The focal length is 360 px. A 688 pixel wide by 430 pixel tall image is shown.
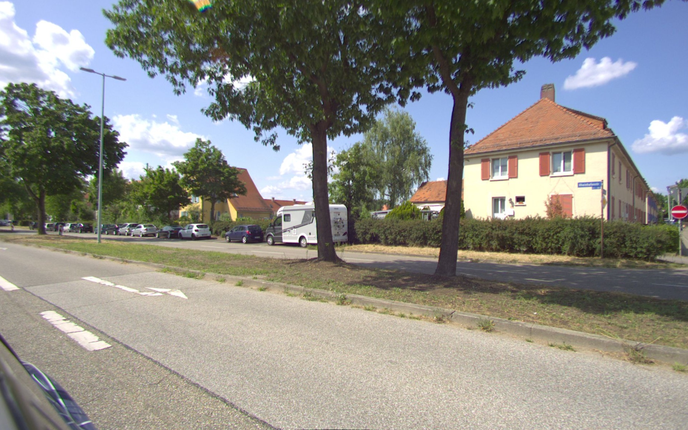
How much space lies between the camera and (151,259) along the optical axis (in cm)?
1274

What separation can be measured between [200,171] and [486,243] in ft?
92.8

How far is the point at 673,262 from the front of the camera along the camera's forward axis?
1353cm

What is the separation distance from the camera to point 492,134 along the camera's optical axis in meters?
26.4

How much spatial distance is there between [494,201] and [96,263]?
918 inches

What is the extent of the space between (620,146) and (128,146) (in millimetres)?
42066

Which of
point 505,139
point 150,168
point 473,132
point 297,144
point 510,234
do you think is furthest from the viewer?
point 150,168

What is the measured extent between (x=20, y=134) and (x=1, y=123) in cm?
144

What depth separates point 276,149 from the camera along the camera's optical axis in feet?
39.9

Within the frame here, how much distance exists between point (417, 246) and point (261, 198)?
45003 millimetres

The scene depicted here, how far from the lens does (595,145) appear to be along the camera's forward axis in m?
21.0

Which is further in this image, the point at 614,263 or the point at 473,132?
the point at 614,263

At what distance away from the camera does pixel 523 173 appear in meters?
23.6

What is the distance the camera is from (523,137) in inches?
955

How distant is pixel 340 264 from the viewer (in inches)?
404

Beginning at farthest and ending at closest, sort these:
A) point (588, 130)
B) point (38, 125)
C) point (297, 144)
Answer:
point (38, 125)
point (588, 130)
point (297, 144)

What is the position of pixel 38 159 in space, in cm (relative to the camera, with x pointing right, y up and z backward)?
(-2275, 403, -2714)

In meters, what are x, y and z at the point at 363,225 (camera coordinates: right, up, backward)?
(1.61, -0.74, -23.39)

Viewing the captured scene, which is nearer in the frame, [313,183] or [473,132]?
[473,132]

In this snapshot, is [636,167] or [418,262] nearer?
[418,262]

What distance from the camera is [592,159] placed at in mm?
21105

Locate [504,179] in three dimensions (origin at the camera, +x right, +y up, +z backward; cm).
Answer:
(1137, 229, -2450)

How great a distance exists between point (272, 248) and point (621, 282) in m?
19.2
